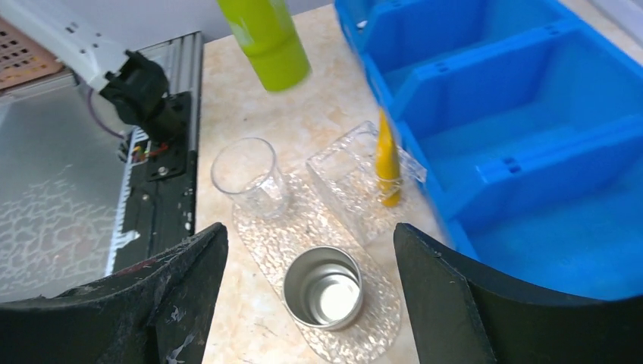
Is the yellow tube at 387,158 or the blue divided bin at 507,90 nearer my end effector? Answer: yellow tube
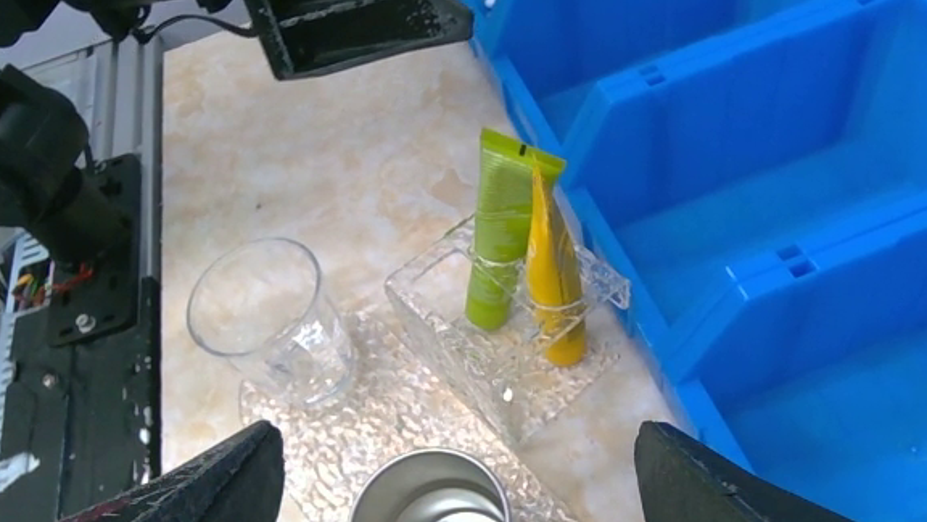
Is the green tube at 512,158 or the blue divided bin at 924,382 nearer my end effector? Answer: green tube
